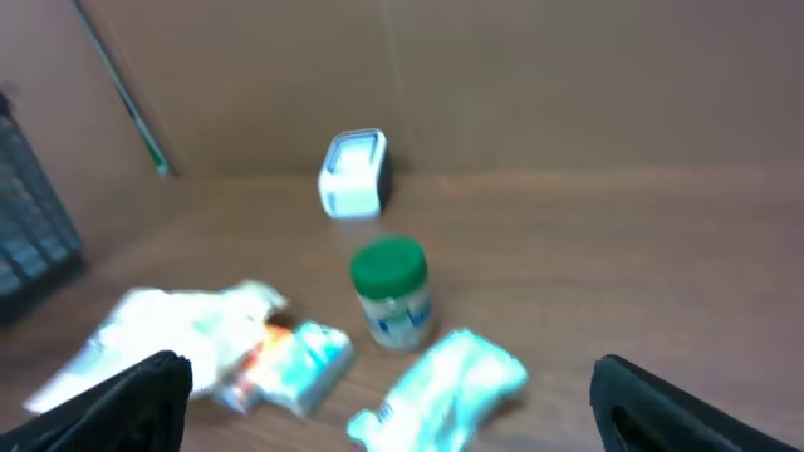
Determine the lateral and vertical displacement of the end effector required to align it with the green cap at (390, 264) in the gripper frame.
Left by 9 millimetres, down by 103 millimetres.
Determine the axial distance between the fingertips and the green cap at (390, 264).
About 228 millimetres.
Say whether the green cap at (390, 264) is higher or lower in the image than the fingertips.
Higher.
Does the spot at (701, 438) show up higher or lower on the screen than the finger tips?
Lower.
